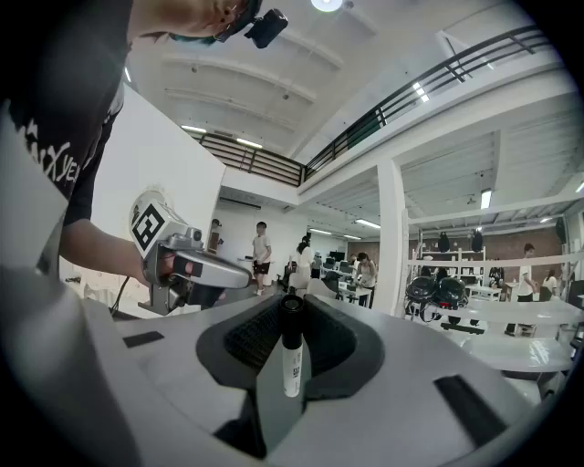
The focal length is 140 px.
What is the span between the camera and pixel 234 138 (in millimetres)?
5217

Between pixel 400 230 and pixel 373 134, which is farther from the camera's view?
pixel 373 134

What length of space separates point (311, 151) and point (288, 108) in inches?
71.54

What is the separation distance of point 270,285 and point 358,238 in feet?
12.42

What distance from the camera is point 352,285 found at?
261.1 cm

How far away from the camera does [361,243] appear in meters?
5.23

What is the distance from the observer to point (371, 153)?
62.65 inches

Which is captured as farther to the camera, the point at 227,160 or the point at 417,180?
the point at 227,160

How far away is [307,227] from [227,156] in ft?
11.11

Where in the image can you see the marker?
(290,355)

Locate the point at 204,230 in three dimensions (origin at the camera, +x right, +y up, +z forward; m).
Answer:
(-0.927, 0.019, 1.311)

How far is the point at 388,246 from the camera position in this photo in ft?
4.21

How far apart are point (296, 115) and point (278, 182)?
3110 millimetres

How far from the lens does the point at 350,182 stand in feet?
6.91

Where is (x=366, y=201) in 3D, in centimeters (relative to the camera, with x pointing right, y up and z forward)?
(182.7, 77.2, 315.5)

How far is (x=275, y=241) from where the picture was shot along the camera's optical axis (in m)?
4.36

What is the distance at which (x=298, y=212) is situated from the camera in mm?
4826

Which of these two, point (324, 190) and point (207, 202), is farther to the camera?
point (324, 190)
